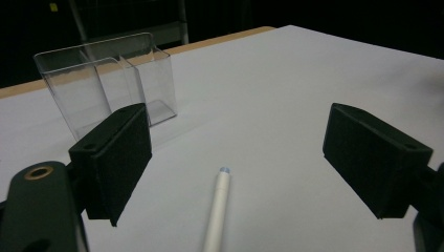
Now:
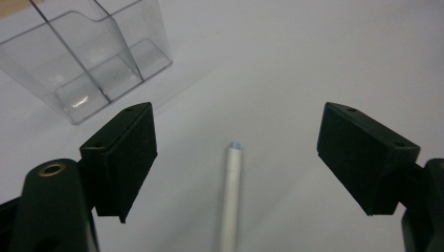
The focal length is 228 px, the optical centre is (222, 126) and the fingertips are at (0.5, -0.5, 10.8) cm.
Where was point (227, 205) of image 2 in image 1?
[214, 218]
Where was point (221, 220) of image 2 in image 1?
[206, 234]
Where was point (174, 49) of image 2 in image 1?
[179, 107]
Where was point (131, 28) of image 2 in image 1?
[148, 85]
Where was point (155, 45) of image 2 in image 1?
[165, 104]
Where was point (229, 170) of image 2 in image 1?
[218, 188]
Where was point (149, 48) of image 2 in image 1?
[159, 106]
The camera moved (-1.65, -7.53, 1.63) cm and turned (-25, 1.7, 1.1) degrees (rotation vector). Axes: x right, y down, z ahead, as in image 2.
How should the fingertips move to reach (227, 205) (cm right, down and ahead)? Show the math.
Same point in image 1: (214, 218)
Lens distortion: small
Without the rotation = (214, 218) rotated by (25, -1.7, -1.1) degrees = (209, 114)
Parallax in y = 114 - 205 = -91 px
Pixels from centre = 114 - 126 = -12 px
Depth = (focal length * move down - pixels from centre * move ahead) / parallax = (228 * (-7.53) - (-12) * 1.63) / (-91) = (-1716.84 - (-19.56)) / (-91) = -1697.28 / (-91) = 18.7 cm
Right of the camera = (x - centre x) * depth / focal length = (227 - 222) * 18.7 / 228 = 0.4 cm
Down from the camera = (y - centre y) * depth / focal length = (205 - 126) * 18.7 / 228 = 6.5 cm
Offset = (right, down, depth) - fingertips = (0.4, 6.5, 18.7) - (0.5, -0.5, 10.8) = (-0.1, 7.0, 7.9) cm
Is that point where the fingertips would close? no
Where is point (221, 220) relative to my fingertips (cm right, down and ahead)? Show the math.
Same point in image 1: (206, 234)
Lens distortion: small
Without the rotation = (206, 234) rotated by (25, -1.7, -1.1) degrees = (202, 128)
Parallax in y = 128 - 220 = -92 px
Pixels from centre = 128 - 126 = 2 px
Depth = (focal length * move down - pixels from centre * move ahead) / parallax = (228 * (-7.53) - 2 * 1.63) / (-92) = (-1716.84 - 3.26) / (-92) = -1720.1 / (-92) = 18.7 cm
Right of the camera = (x - centre x) * depth / focal length = (221 - 222) * 18.7 / 228 = -0.1 cm
Down from the camera = (y - centre y) * depth / focal length = (220 - 126) * 18.7 / 228 = 7.7 cm
Offset = (right, down, depth) - fingertips = (-0.1, 7.7, 18.7) - (0.5, -0.5, 10.8) = (-0.6, 8.2, 7.9) cm
Is that point where the fingertips would close? no
